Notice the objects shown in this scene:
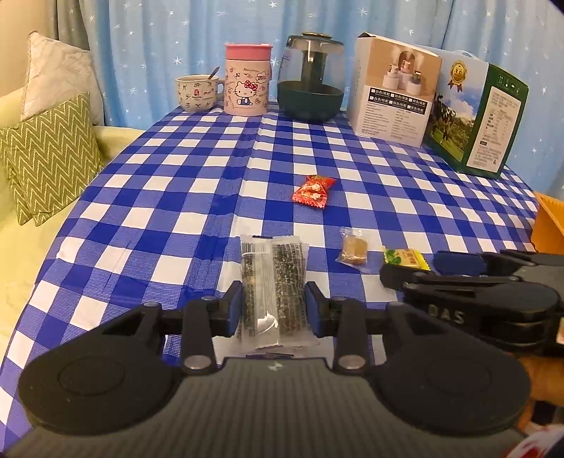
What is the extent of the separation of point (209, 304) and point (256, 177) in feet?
0.68

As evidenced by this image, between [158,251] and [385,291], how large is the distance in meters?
0.19

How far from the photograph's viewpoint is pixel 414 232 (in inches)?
9.51

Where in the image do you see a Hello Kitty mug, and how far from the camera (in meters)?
(247, 85), 0.421 meters

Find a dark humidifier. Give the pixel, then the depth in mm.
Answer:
[310,92], 428 mm

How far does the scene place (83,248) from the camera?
192mm

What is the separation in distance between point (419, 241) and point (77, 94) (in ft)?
3.74

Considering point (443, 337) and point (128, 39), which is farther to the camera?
point (128, 39)

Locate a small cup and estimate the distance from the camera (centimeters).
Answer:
[197,93], 43.6 centimeters

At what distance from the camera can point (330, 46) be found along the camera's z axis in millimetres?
378

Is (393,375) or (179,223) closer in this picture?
(393,375)

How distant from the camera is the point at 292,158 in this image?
0.33 metres

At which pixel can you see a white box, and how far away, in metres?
(395, 95), 0.371 metres

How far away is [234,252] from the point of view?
20.9 cm

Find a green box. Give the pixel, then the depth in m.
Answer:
[483,120], 0.297 m

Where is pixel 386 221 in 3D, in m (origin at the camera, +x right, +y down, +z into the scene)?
(0.113, -0.001, 0.251)

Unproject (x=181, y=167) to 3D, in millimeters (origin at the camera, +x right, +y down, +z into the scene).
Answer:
(-111, -66, 297)

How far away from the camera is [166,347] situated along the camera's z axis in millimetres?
140

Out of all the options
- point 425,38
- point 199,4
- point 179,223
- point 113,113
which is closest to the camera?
point 179,223

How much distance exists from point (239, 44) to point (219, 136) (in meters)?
0.19

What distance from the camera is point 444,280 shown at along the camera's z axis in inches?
4.82

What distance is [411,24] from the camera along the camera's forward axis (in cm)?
41.1
